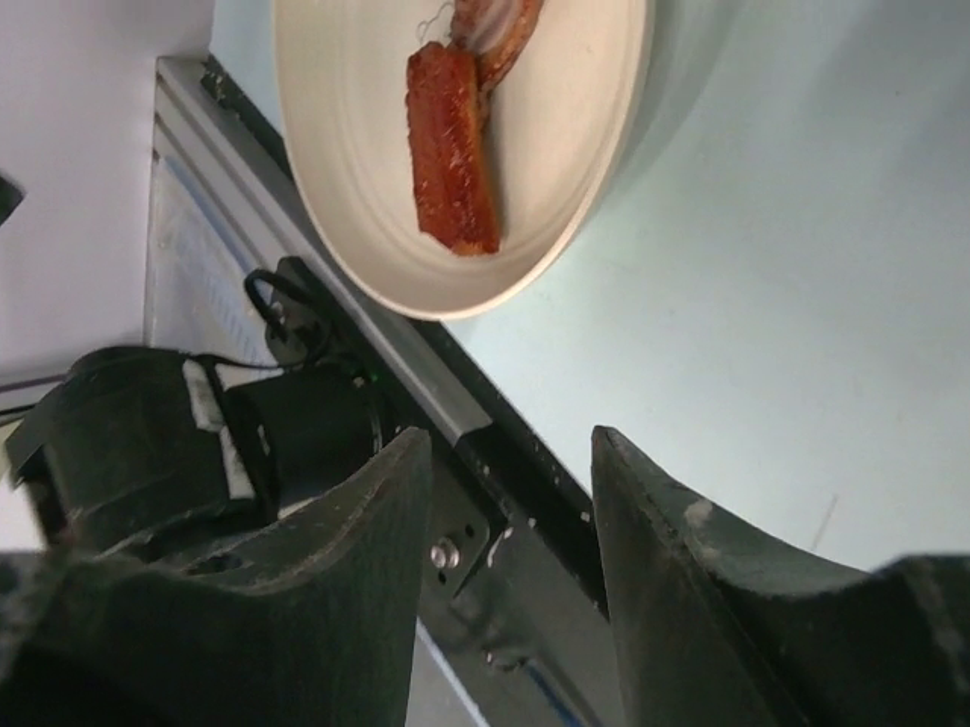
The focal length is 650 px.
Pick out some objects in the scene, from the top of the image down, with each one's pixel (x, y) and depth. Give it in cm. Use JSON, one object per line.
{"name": "white oval bowl", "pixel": [561, 120], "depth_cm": 22.3}
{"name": "brown meat piece", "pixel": [453, 191], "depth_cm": 23.2}

